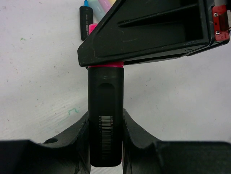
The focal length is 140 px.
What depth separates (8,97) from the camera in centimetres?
19.8

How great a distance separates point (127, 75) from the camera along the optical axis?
0.277 metres

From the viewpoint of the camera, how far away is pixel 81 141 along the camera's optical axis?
0.256 ft

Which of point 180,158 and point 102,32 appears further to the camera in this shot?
point 102,32

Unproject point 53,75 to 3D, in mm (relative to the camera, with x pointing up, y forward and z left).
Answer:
(20, 229, 105)

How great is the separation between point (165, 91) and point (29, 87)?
0.821ft

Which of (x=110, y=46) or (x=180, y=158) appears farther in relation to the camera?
(x=110, y=46)

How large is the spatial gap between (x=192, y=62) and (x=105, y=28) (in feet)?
1.084

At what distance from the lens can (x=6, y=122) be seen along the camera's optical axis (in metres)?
0.187

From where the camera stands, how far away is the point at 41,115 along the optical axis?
20.4cm

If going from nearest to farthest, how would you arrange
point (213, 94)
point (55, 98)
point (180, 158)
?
point (180, 158)
point (55, 98)
point (213, 94)

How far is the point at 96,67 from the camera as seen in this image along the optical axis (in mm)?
103

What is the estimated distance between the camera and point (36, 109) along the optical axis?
0.204 metres

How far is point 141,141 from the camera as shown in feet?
0.233

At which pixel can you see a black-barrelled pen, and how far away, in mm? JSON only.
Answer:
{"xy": [105, 119], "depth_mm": 105}

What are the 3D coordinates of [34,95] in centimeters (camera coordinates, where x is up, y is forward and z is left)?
(-1.1, 21.0, 12.5)

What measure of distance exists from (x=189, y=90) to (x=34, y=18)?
34.8 centimetres

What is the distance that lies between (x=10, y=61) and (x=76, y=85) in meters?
0.104
